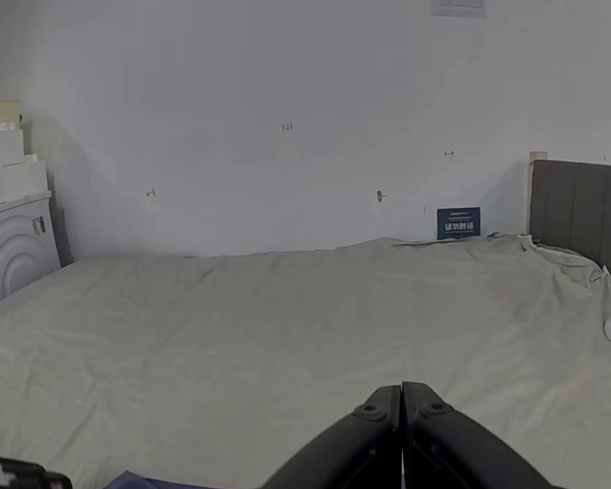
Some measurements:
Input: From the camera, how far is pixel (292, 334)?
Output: around 65.5 centimetres
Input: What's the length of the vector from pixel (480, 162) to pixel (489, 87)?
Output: around 29.9 centimetres
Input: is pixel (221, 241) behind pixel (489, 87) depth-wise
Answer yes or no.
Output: yes
